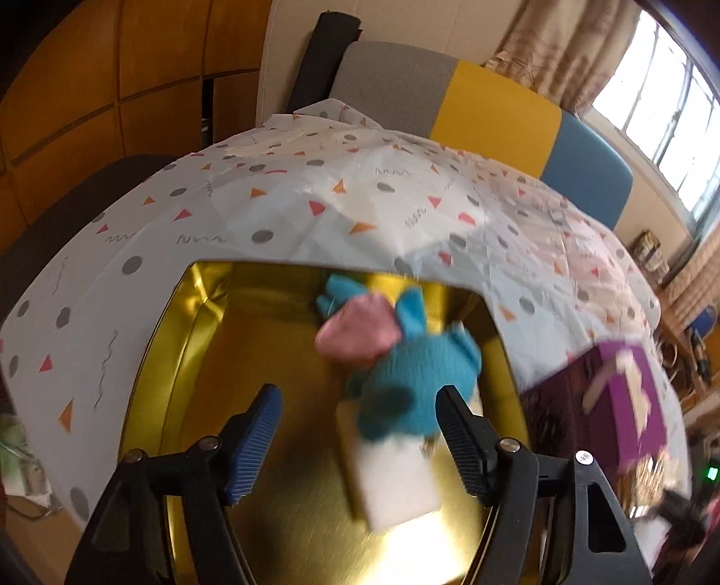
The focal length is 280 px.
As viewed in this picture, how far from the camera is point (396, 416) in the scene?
13.9 cm

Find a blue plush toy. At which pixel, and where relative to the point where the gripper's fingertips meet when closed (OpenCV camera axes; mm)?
(405, 383), offset (25, 1, 9)

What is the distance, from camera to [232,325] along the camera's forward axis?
0.235 metres

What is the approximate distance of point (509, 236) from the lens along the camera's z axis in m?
0.492

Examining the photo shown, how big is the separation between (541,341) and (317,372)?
0.956 ft

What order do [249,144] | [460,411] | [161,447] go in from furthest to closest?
[249,144] → [161,447] → [460,411]

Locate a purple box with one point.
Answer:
[625, 396]

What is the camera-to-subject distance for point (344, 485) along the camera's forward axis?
0.170 m

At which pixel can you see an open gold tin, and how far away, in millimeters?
(216, 360), 212 millimeters

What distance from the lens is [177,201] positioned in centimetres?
33.6

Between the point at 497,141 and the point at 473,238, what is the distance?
1.745 feet

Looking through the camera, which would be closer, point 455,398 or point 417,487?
point 455,398

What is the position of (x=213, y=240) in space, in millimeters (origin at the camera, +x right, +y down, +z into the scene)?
(-177, -91, 297)

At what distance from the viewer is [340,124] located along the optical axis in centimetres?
64.2

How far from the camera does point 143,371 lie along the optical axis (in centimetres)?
14.4

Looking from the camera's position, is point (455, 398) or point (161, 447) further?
point (161, 447)

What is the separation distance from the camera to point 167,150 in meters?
0.689

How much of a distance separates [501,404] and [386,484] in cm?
11.5

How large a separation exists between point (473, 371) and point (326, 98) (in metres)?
1.024

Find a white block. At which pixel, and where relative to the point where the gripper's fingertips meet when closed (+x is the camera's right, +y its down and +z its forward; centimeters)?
(396,482), offset (2.6, 7.8, 3.0)

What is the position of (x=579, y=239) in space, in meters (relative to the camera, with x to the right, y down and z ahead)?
(0.535, -0.182, 0.490)
